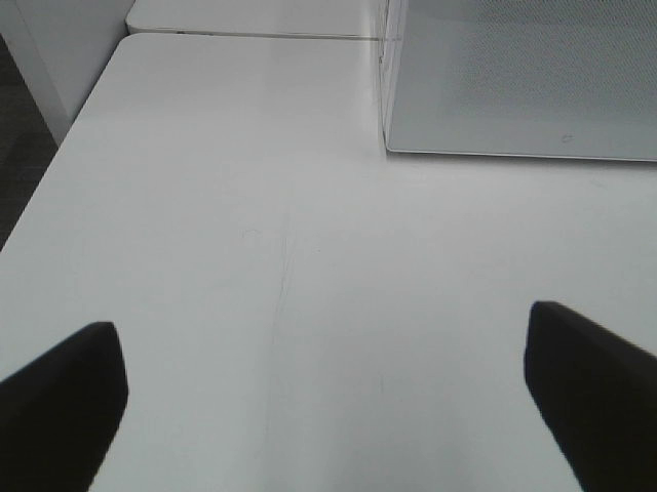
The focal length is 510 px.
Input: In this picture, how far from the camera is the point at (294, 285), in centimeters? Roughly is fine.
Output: 44
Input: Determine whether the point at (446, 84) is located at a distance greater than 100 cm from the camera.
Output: No.
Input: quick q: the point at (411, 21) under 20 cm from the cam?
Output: No.
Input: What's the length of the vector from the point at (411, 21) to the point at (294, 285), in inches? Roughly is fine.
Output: 10
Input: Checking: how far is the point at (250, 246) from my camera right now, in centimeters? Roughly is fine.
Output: 46
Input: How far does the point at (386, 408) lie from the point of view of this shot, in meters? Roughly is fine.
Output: 0.37
